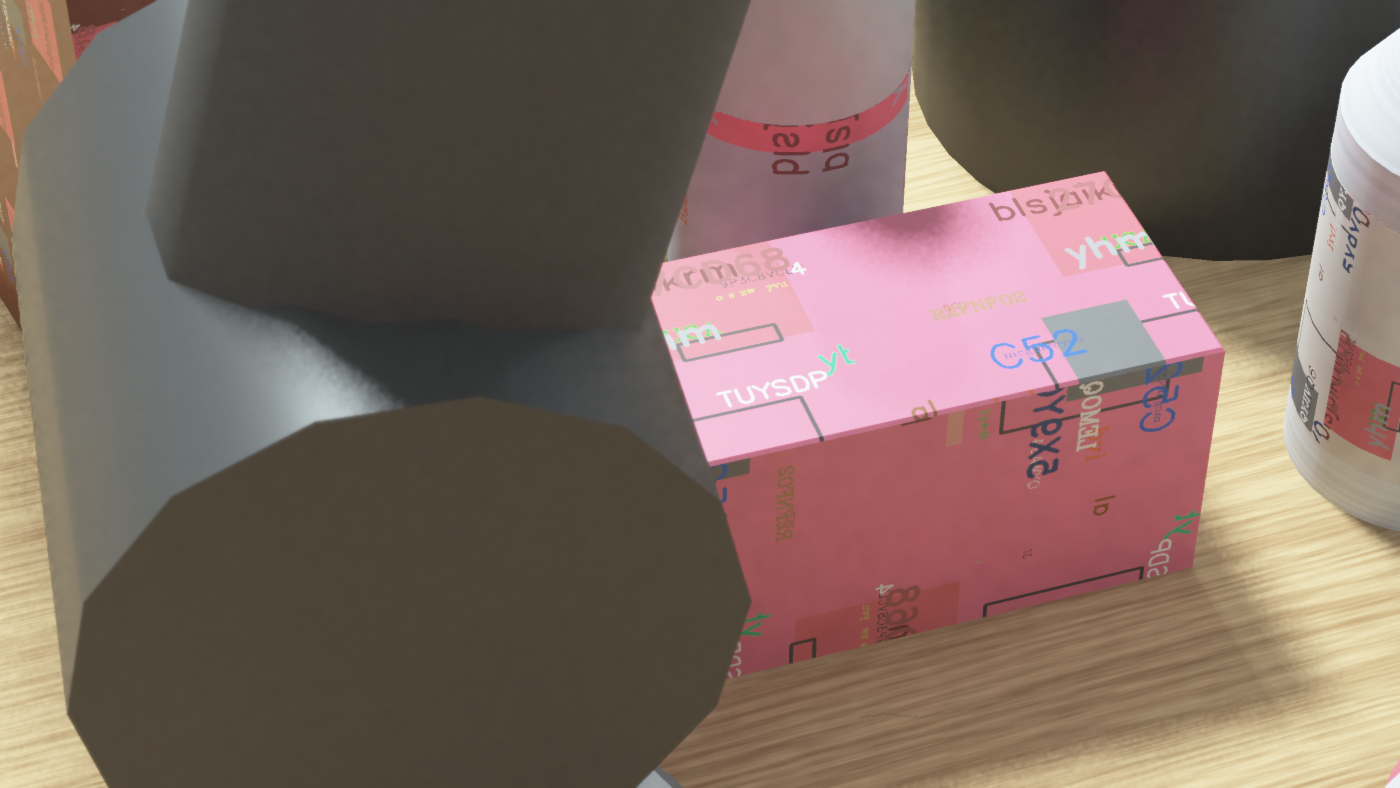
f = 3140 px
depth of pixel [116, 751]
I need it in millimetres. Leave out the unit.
488

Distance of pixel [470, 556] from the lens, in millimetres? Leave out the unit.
477

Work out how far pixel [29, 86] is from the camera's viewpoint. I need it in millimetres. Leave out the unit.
709

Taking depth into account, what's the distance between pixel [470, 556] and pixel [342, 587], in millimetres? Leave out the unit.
20

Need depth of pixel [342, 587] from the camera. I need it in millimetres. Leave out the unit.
475

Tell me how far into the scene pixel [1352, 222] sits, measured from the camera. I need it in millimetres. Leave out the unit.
723

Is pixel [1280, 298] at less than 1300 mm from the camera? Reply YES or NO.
YES

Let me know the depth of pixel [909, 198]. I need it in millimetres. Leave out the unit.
861

